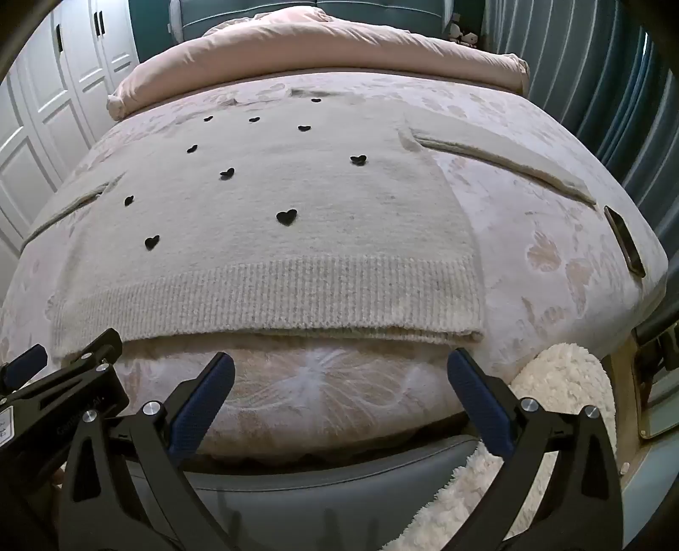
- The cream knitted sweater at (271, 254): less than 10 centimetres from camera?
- No
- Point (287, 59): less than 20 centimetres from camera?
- No
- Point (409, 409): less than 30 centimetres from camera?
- Yes
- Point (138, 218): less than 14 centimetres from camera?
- No
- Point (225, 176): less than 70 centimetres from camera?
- Yes
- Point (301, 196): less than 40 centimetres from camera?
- Yes
